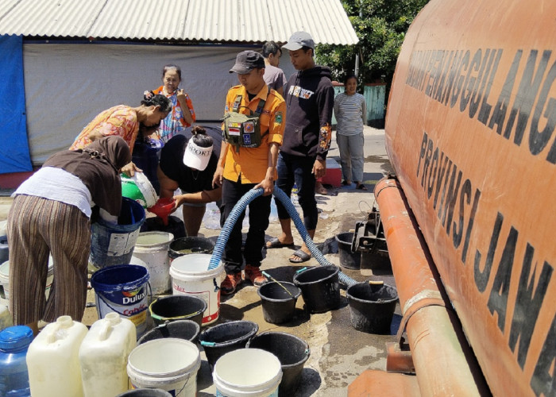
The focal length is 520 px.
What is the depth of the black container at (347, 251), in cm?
530.9
